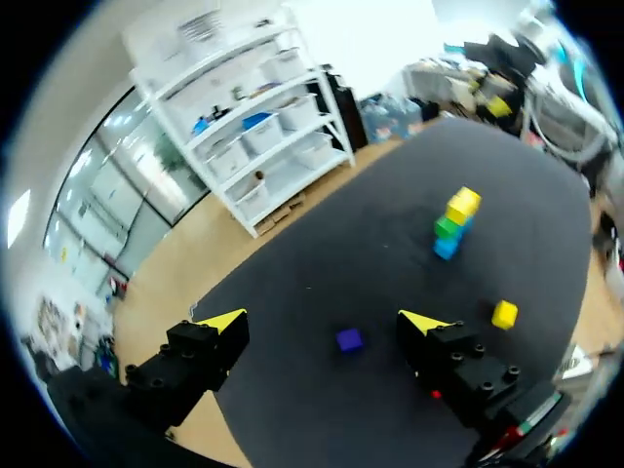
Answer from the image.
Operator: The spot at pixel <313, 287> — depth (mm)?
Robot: About 390 mm
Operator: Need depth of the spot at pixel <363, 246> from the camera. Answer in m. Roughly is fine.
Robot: About 0.41 m
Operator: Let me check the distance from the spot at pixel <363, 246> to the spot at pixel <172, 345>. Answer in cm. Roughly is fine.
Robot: About 38 cm
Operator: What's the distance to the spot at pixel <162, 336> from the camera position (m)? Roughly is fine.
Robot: About 1.39 m
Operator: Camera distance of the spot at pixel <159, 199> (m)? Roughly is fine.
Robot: About 2.34 m
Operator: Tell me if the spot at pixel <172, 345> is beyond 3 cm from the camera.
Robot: Yes
